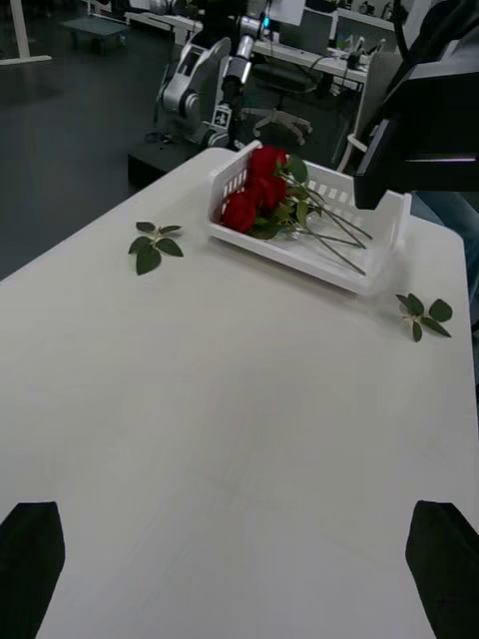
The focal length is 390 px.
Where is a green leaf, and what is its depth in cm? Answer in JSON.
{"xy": [439, 310], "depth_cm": 72.5}
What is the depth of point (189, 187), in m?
0.915
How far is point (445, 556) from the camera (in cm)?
8.6
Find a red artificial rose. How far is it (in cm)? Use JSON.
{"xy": [239, 212], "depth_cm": 75.6}
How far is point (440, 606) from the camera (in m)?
0.087
